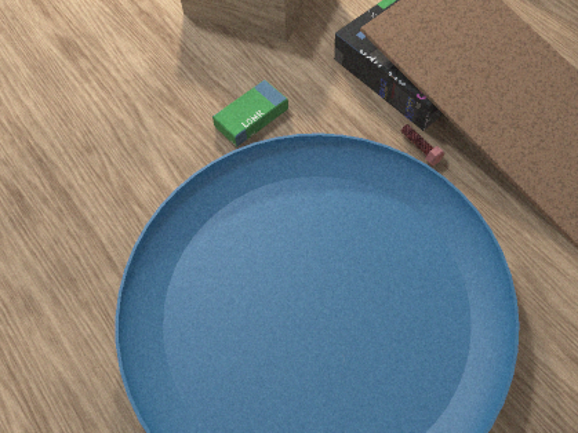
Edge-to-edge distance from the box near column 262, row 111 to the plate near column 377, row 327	2.0cm
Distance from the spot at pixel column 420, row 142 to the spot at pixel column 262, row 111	11.5cm
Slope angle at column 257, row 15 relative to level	90 degrees
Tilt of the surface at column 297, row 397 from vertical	90 degrees
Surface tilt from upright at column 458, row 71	78 degrees
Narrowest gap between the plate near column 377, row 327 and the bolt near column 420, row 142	2.0cm
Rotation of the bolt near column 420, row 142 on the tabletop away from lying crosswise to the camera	52 degrees
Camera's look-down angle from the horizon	62 degrees
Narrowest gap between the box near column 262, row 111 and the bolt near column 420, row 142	8.5cm
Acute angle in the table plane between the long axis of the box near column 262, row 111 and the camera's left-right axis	42 degrees
